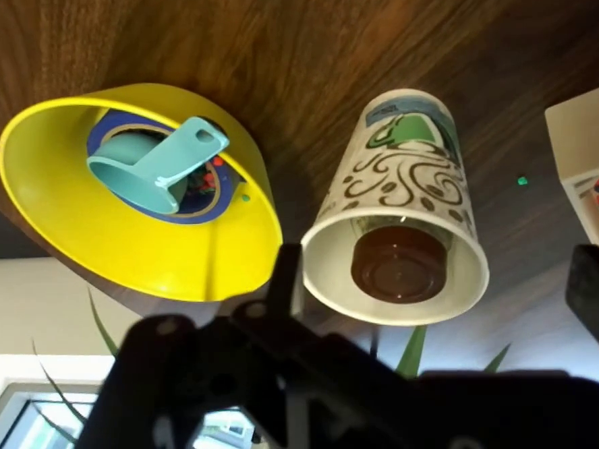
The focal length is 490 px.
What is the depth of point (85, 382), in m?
1.241
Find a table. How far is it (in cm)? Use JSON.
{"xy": [318, 24], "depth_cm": 26.8}
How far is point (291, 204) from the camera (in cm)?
37.5
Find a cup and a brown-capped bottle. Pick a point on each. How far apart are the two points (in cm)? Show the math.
Cup: at (409, 168), depth ≈ 22.6 cm
Brown-capped bottle: at (400, 265), depth ≈ 22.0 cm
Gap in the image plane ≈ 4.4 cm
Depth gap = 22.6 − 22.0 = 0.6 cm
Total distance = √(gap in the image plane² + depth gap²) = √(4.4² + 0.6²) = 4.4 cm
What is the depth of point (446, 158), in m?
0.244
